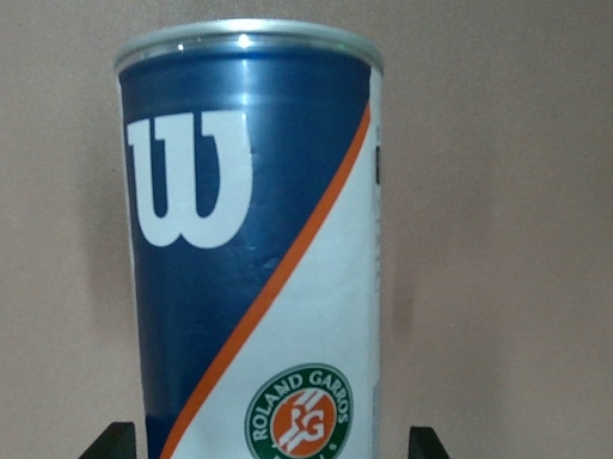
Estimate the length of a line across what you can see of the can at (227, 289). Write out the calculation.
True span ≈ 6.4 cm
Edge pixels: (135, 289), (378, 289)
Apparent span = 378 − 135 = 243 px
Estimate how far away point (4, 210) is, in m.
0.176
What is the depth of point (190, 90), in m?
0.101
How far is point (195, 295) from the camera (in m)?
0.109
